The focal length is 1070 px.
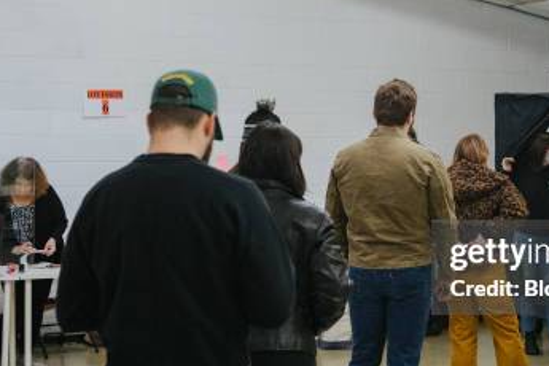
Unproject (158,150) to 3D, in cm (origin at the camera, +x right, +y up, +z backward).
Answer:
(-23, 7, -215)

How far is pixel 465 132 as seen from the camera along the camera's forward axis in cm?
892

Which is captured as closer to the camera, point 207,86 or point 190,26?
point 207,86

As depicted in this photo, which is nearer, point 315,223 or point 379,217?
point 315,223

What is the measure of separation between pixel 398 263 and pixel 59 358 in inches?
151

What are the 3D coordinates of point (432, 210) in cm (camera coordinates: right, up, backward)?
(63, -11, -426)

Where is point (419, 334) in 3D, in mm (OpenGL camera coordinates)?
(580, -609, -4279)

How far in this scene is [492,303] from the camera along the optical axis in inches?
197

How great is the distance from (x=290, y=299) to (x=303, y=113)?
20.8ft

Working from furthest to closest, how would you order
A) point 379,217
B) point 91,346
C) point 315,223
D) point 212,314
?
point 91,346 → point 379,217 → point 315,223 → point 212,314

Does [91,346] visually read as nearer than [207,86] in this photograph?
No

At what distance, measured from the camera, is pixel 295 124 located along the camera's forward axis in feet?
27.6

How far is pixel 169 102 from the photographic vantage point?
85.6 inches

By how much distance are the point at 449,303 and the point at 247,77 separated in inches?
145

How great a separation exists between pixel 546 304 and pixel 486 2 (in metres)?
2.76

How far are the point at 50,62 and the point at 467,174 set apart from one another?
12.5ft

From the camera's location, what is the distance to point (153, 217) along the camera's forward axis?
2.06 metres

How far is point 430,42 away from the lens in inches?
346

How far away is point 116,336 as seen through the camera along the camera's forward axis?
2101mm

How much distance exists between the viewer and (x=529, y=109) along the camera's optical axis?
25.2 ft

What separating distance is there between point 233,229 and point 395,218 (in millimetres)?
2265

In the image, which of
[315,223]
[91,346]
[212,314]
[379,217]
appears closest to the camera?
[212,314]

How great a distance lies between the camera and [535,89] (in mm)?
9077
